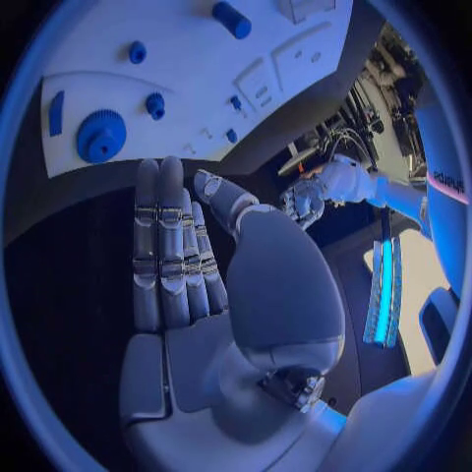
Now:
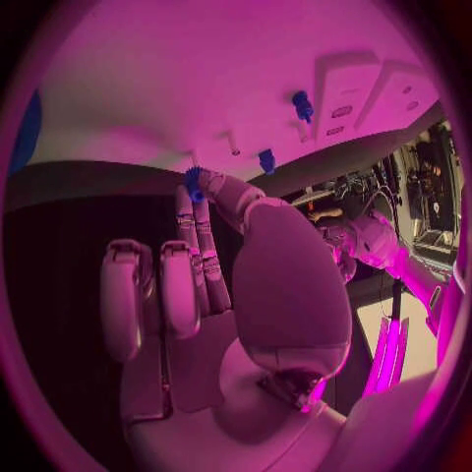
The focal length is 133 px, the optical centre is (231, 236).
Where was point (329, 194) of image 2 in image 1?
[315, 150]
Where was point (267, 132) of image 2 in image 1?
[226, 120]
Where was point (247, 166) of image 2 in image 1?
[222, 144]
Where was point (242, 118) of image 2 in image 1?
[209, 120]
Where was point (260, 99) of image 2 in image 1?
[215, 109]
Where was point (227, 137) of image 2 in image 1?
[205, 131]
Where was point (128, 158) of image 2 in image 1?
[156, 156]
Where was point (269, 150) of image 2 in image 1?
[232, 129]
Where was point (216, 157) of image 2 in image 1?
[201, 144]
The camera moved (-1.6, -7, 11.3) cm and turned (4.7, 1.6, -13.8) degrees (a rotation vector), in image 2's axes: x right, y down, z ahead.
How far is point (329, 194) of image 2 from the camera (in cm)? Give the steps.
Match in image 1: (315, 150)
Lens distortion: too large to triangulate
Depth by eye ≈ 125.7 cm
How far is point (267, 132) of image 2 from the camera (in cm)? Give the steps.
Match in image 1: (226, 120)
Lens distortion: too large to triangulate
Depth by eye ≈ 12.5 cm
